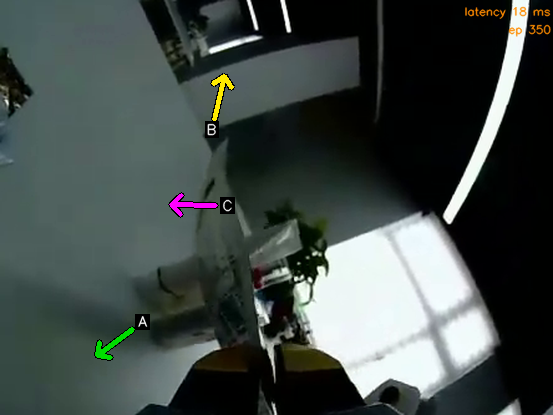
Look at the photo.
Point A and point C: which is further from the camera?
point C
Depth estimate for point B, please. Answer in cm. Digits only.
244.7
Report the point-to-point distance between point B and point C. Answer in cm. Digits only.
242.3
